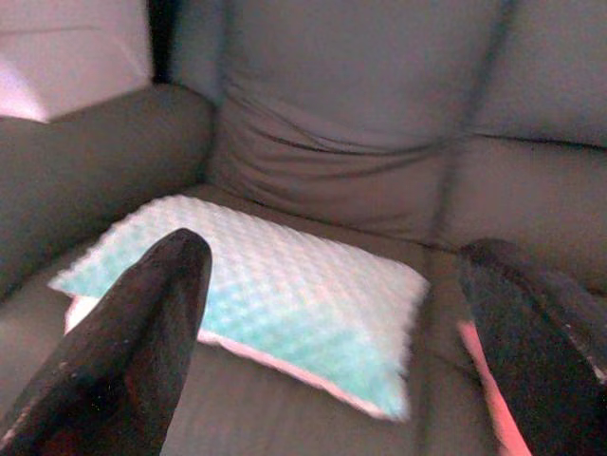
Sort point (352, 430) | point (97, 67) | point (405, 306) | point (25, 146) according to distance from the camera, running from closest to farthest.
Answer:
point (352, 430) < point (405, 306) < point (25, 146) < point (97, 67)

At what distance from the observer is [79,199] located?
23.03 inches

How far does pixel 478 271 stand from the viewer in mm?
92

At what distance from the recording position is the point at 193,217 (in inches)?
21.66

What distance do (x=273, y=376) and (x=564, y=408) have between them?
1.382ft

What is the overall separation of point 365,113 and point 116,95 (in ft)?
1.635

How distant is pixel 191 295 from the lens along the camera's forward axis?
0.083 m

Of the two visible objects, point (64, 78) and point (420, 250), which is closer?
point (64, 78)

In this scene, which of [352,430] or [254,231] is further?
[254,231]

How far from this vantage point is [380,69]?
2.251ft

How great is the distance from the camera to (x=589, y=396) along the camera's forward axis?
0.059m

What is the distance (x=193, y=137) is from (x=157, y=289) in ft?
2.611

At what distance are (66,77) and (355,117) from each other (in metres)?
0.504

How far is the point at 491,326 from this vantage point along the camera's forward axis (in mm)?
86

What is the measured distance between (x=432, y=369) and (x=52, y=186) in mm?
593

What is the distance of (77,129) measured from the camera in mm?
639

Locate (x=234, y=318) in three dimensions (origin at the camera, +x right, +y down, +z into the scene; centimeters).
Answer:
(-7.9, 10.8, 43.6)

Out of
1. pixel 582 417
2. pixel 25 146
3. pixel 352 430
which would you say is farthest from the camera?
pixel 25 146

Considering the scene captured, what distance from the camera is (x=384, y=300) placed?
46.6 cm

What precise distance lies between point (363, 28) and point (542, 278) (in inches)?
27.43

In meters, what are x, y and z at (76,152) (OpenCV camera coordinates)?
(-0.362, -0.114, 0.606)

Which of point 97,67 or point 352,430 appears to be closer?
point 352,430

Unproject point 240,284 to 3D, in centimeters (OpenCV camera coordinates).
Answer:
(-7.5, 7.2, 45.4)
